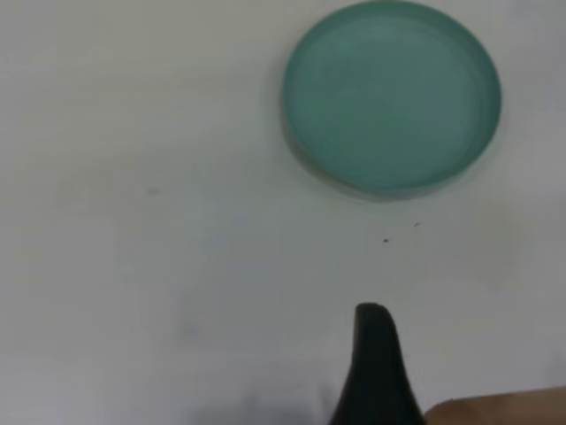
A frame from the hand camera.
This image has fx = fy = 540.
In this image, the depth of the spot at pixel (294, 388) is roughly 43.6 cm.
In this image, the depth of the spot at pixel (294, 145) is roughly 50.5 cm.
In this image, the depth of the spot at pixel (19, 117) is roughly 51.2 cm.
In this image, the depth of the spot at pixel (298, 120) is roughly 50.6 cm.
In this image, the depth of the spot at pixel (185, 50) is roughly 53.7 cm.
